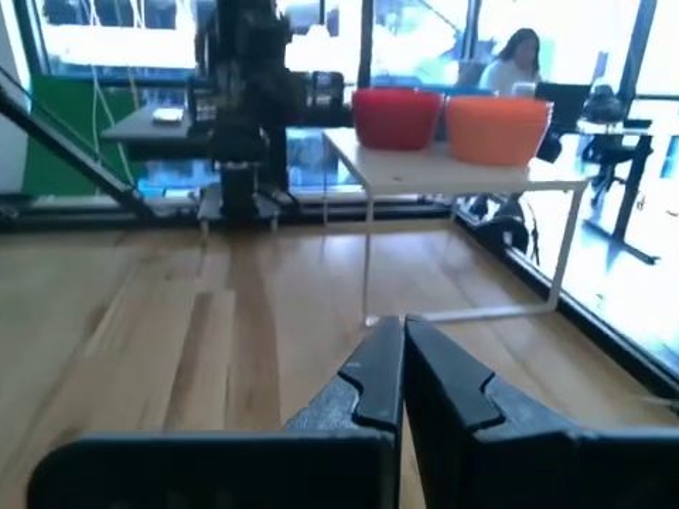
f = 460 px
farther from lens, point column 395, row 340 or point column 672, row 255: Point column 672, row 255.
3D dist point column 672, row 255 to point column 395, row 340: 128.3 inches.
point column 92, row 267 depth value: 23.6 inches.
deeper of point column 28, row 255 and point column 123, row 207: Point column 123, row 207.
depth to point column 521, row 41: 105.6 inches.
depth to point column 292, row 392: 15.1 inches.
